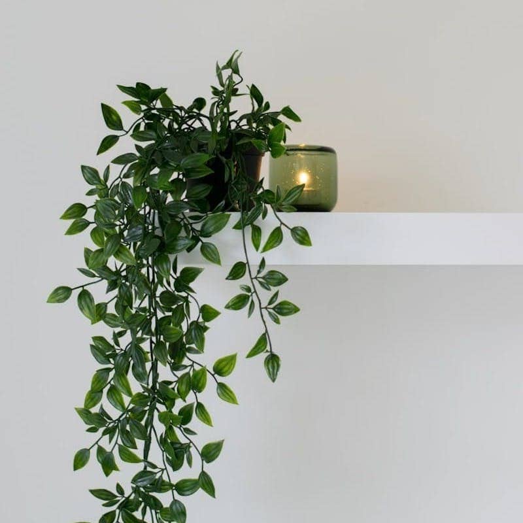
[request] please estimate depth for the black plant pot
Report lengths in m. Roughly is fine. Tell me briefly.
[reply] 1.2 m from the camera.
[request] The green leaf located at (87, 304) is how far from the camera (m)? Roughly is fine. Tell me briefly.
[reply] Approximately 1.2 m.
[request] distance the black plant pot located at (220, 180) and the green leaf located at (87, 304)
Report lengths in m. Roughly is fine. Tell me briefly.
[reply] Close to 0.2 m.
[request] From the camera, how far is the green glass candle holder (m)? Roughly is fine. Tell me briefly.
[reply] Close to 1.3 m.
[request] what depth is point (344, 384) at
Report lengths in m. Roughly is fine. Tell me briefly.
[reply] Somewhere near 1.6 m.
[request] Determine the distance from point (185, 337) to the green glass candle holder located at (307, 174). Report lengths in m. Roughly is fine. Tell me briefly.
[reply] Approximately 0.3 m.
[request] Tell me the distance from the viewpoint to point (218, 279). Report lengths in m. Roughly is fine. Tell me briefly.
[reply] Somewhere near 1.5 m.
[request] Give me the range from the camera to point (39, 198). Report lengths in m. Roughly is fine. Tell me briefly.
[reply] Its depth is about 1.6 m.
